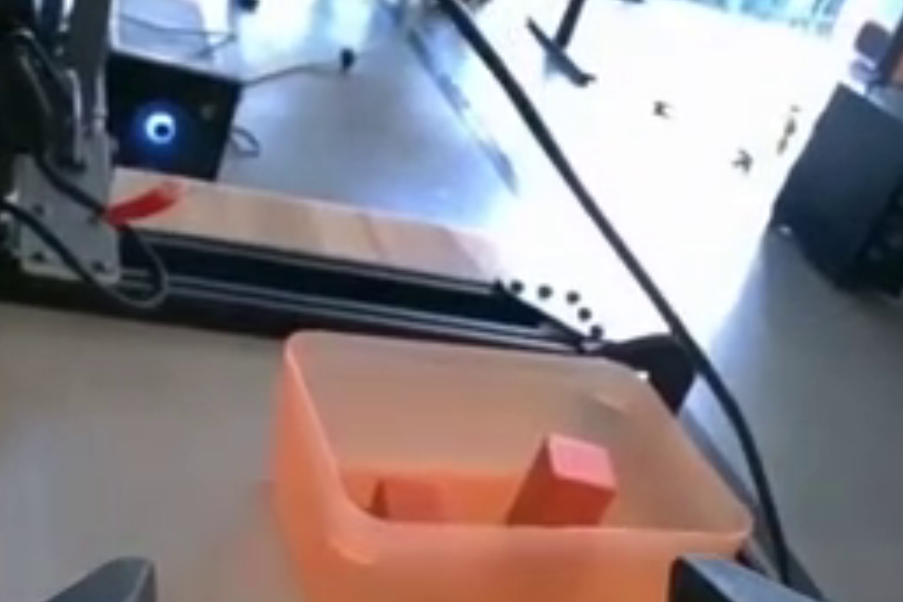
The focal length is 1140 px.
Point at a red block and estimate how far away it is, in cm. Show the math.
Location: (568, 488)
Edges: (526, 479), (614, 479)
Size in pixels = 614 − 526 = 88 px
Actual size ≈ 3.6 cm
Depth = focal length × actual size / size in pixels = 1140 × 3.6 / 88 = 46.6 cm
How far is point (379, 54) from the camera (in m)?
3.774
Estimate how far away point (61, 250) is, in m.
0.567
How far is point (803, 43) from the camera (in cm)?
435.9
